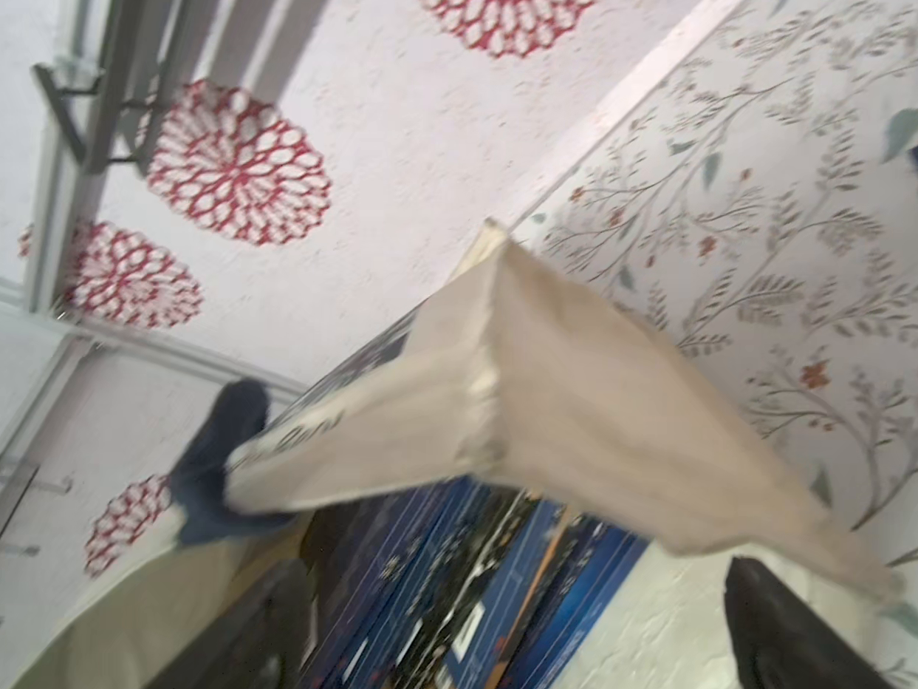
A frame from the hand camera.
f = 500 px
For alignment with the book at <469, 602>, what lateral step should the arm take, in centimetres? left: 3.1
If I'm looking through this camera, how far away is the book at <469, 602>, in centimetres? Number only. 28.9
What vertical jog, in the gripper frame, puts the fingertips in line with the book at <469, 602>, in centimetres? down: 18.5
